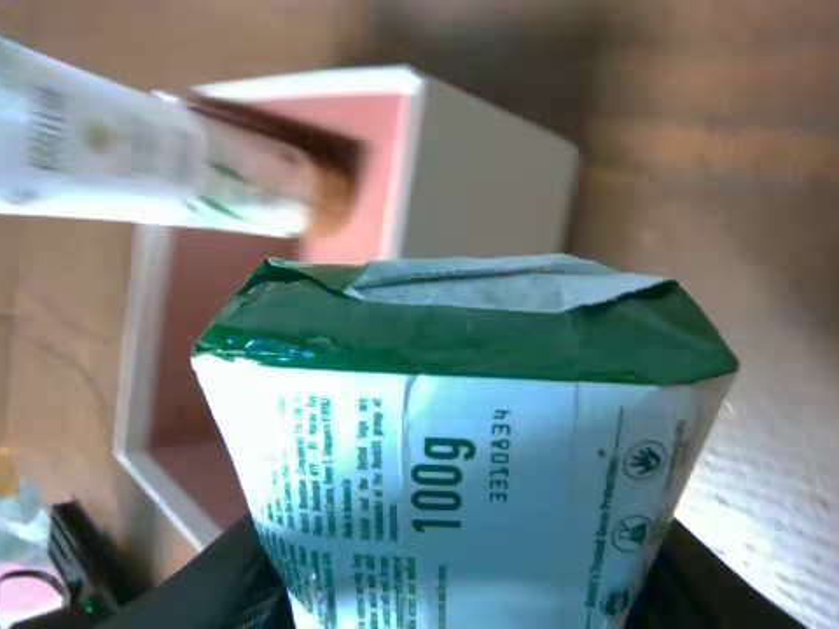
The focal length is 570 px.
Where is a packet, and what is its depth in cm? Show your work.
Position in the image: (464, 402)
Endpoints: (227, 446), (702, 439)
Apparent size = sqrt((702 - 227)^2 + (446 - 439)^2) = 475 px
Real size ≈ 4.7 cm
Depth = focal length * real size / apparent size = 570 * 4.7 / 475 = 5.6 cm
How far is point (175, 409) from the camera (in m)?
0.315
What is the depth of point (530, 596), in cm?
6.4
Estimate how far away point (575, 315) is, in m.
0.060
